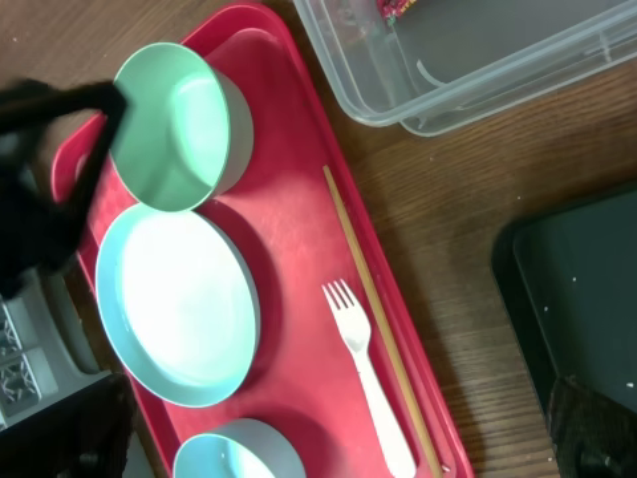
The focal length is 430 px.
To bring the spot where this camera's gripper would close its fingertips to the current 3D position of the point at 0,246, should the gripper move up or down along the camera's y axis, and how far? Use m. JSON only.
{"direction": "up", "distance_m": 0.032}

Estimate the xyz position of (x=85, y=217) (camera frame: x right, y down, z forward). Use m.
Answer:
(-0.100, -0.009, 0.191)

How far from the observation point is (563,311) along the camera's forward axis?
0.823 feet

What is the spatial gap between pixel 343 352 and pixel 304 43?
22.7cm

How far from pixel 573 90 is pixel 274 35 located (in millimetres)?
201

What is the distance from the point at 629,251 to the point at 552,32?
0.426 ft

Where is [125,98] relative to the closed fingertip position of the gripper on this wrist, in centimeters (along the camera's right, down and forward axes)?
(-9.5, -10.0, 11.0)

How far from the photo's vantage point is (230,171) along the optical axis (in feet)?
1.01

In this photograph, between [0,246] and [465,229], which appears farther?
[465,229]

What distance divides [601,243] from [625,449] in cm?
20.4

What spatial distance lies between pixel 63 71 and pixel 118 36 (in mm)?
85

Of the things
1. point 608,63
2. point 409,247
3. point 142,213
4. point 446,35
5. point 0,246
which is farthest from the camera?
point 142,213

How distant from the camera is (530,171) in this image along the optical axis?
25.0 centimetres

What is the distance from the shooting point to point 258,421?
1.223 ft

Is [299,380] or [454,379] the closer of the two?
[454,379]

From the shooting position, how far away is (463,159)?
26.7 centimetres

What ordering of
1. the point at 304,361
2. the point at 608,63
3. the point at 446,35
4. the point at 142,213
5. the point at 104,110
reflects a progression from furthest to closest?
the point at 142,213 > the point at 304,361 > the point at 446,35 > the point at 608,63 > the point at 104,110

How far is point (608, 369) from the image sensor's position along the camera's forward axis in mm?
244

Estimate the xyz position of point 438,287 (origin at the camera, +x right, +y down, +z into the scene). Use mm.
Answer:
(82, 33, 287)

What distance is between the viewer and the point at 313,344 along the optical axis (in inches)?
13.29

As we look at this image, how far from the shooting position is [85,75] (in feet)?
1.36

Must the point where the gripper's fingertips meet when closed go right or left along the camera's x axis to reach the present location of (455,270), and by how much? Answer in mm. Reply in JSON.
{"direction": "right", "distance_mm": 86}

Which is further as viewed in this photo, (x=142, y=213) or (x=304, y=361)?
(x=142, y=213)

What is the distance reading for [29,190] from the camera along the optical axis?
176 millimetres

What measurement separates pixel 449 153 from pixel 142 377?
1.115 feet

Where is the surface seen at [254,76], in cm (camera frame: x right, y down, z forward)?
(-4.8, -12.2, 32.5)

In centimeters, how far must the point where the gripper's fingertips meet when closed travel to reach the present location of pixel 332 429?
27.4
